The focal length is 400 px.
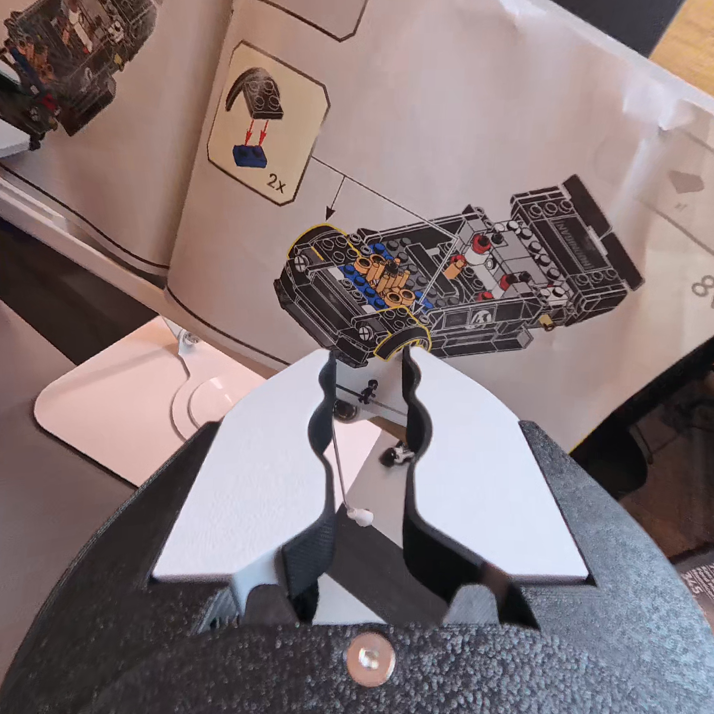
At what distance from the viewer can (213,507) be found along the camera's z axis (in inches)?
2.88

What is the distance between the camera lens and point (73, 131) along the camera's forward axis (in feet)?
0.552

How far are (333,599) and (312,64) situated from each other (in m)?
0.274

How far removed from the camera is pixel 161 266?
6.98 inches

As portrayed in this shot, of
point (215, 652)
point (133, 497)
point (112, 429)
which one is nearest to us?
point (215, 652)

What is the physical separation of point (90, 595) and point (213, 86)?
0.150 metres

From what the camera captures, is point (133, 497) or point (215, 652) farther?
point (133, 497)

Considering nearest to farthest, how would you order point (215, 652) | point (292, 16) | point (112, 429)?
1. point (215, 652)
2. point (292, 16)
3. point (112, 429)

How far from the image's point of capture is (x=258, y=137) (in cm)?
13.3

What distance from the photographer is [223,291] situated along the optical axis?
0.161 metres

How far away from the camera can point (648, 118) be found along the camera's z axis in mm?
97

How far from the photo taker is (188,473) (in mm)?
81

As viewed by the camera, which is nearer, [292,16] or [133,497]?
[133,497]

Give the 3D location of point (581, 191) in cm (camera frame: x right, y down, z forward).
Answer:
(6.1, -4.4, 10.8)

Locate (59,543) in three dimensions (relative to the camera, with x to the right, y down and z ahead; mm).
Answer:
(-175, 111, 236)

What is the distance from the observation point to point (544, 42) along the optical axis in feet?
0.332

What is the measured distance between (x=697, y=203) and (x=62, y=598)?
152 mm

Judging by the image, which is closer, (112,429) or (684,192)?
(684,192)

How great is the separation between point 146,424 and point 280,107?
250 mm

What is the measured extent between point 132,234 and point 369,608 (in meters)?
0.251

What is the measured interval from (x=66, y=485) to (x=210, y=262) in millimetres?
202

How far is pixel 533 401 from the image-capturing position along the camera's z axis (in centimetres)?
13.2

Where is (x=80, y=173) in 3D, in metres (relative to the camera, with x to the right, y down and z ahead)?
(-0.113, -0.074, 0.173)
